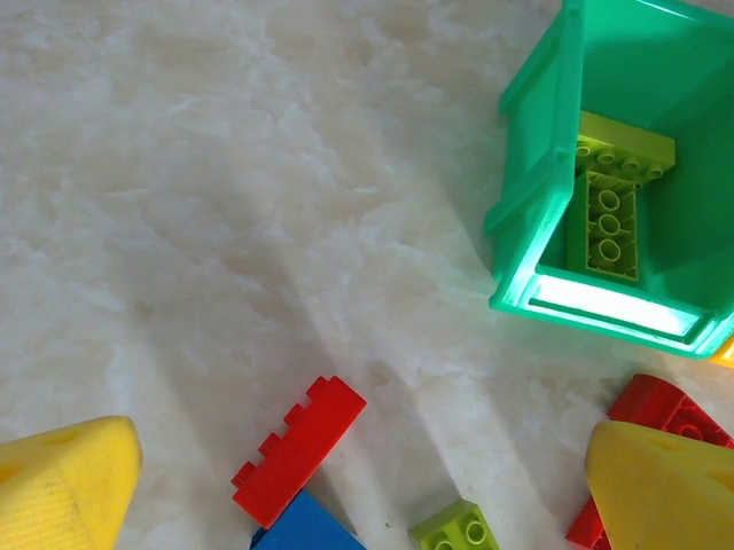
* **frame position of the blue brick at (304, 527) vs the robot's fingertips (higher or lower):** lower
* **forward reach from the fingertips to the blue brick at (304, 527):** 4.7 cm
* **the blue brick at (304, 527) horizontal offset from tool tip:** left by 2.3 cm
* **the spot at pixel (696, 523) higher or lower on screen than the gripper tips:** lower
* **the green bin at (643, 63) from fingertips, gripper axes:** right by 16.8 cm, up by 7.1 cm and forward by 22.9 cm
